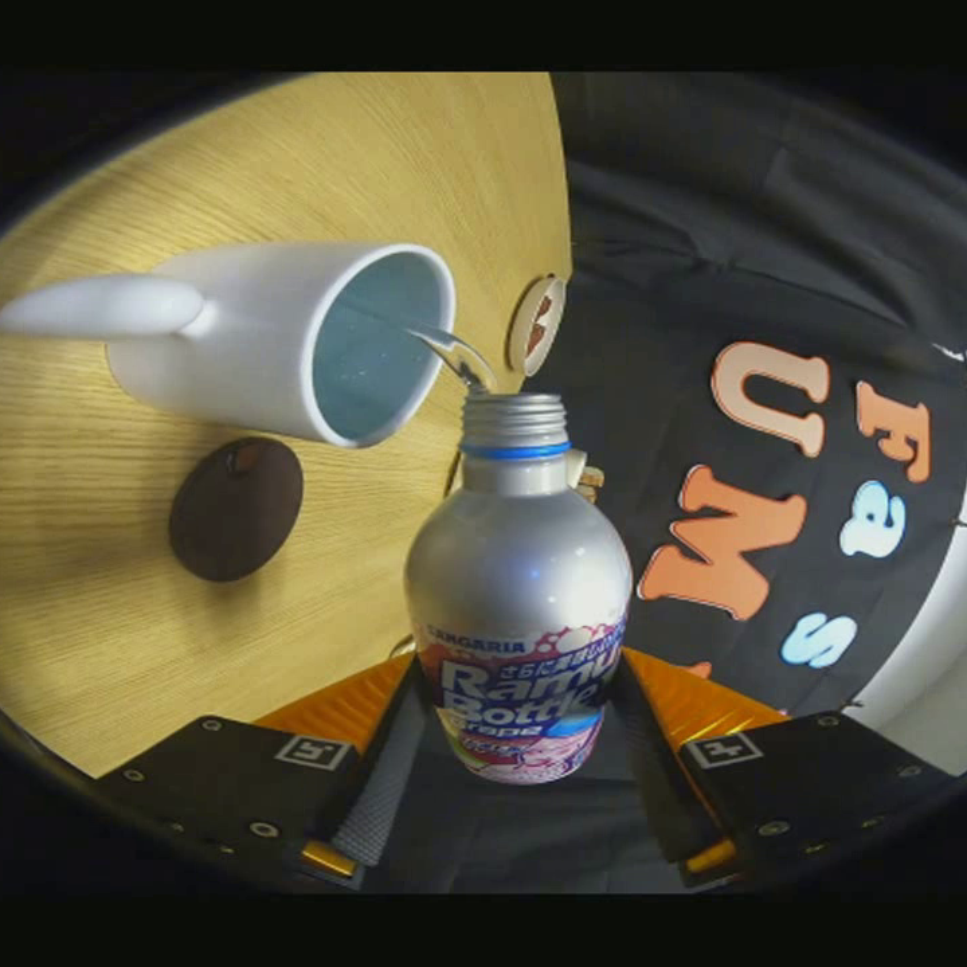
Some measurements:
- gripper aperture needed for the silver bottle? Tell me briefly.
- The width of the silver bottle is 63 millimetres.
